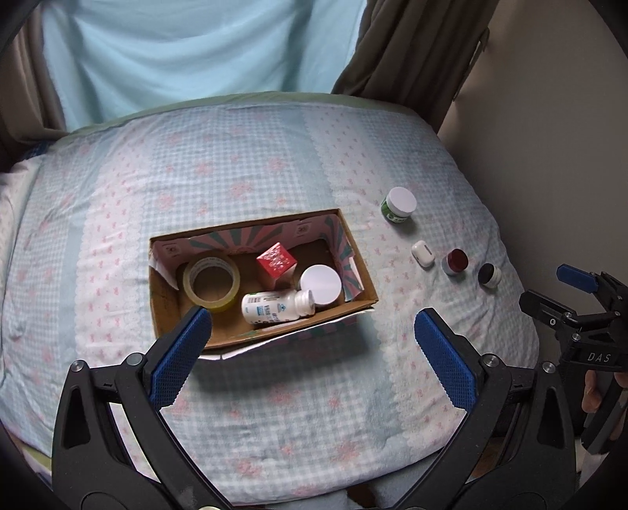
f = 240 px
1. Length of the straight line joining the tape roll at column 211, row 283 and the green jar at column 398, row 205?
~41.7 cm
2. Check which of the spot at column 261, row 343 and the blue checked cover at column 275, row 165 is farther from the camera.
The blue checked cover at column 275, row 165
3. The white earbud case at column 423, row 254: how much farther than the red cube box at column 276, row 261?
~15.2 cm
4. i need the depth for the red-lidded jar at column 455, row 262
~47.2 cm
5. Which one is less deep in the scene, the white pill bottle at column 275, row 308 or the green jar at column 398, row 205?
The white pill bottle
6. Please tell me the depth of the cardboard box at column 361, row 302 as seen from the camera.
~35.7 cm
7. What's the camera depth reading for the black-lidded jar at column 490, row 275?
~46.3 cm
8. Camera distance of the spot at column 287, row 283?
~37.9 cm
